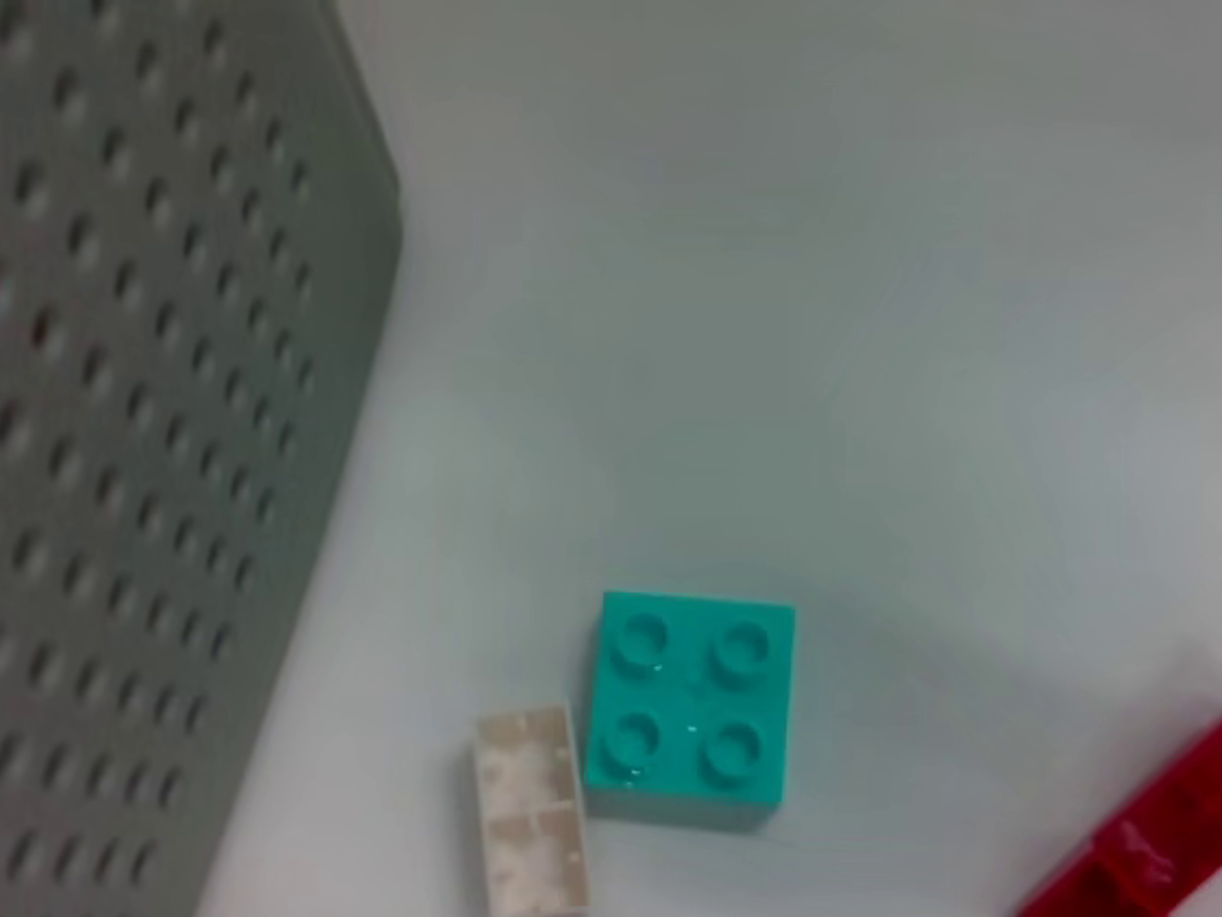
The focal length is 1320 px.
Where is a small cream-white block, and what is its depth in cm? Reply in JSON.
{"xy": [534, 817], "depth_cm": 20.3}
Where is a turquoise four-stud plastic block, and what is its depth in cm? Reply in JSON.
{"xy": [689, 702], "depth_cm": 20.8}
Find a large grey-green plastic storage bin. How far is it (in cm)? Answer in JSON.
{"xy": [118, 502], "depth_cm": 15.1}
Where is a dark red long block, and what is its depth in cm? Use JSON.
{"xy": [1168, 846], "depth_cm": 19.7}
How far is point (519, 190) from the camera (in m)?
0.242
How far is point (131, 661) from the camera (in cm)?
16.2
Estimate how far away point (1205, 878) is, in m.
0.195
